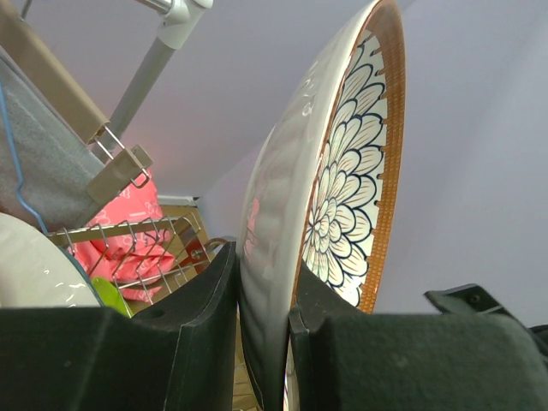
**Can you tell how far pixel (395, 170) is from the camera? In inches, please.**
9.6 in

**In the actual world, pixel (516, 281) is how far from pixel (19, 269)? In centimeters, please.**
74.7 cm

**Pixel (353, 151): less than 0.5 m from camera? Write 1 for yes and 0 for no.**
1

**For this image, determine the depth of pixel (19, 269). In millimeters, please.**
135 mm

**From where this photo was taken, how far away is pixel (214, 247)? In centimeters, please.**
41.8 cm

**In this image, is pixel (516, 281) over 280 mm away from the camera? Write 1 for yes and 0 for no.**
1

